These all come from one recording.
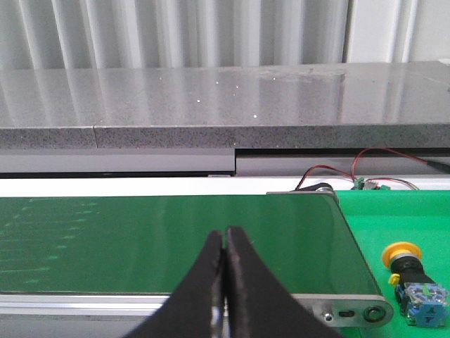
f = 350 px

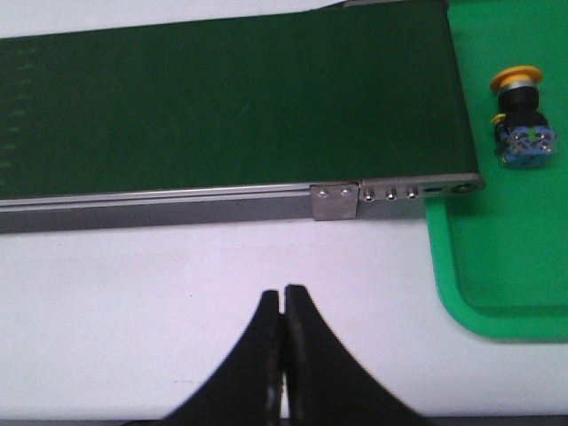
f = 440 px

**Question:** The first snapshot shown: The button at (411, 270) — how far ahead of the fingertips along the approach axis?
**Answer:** roughly 182 millimetres

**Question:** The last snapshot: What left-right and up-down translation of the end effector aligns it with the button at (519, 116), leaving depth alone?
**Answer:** 177 millimetres to the right, 14 millimetres up

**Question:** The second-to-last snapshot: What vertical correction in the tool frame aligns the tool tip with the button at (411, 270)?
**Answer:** 147 millimetres down

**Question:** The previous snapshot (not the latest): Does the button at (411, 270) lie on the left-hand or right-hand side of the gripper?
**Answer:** right

